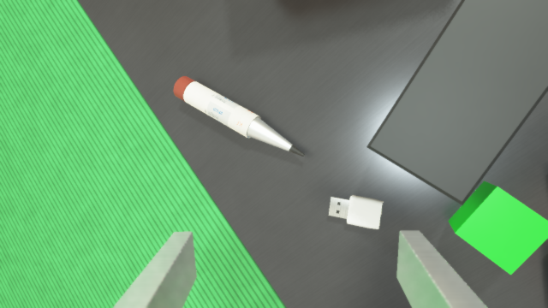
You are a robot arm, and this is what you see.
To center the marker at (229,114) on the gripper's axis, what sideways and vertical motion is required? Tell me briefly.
42 mm left and 37 mm up, then it's aligned.
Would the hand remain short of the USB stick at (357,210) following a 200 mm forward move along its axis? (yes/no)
no
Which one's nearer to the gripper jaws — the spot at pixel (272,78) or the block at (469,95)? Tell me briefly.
That would be the block at (469,95).
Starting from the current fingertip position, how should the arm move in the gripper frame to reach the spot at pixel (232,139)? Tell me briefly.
Move 43 mm left, 17 mm up and 126 mm forward.
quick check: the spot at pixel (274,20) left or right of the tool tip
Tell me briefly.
Looks like left.
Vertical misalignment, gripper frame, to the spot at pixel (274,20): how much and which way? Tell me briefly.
Looks like 98 mm up.
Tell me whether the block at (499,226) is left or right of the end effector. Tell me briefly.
Confirmed: right.
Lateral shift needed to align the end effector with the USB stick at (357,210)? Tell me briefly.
39 mm right to line up with the USB stick at (357,210).
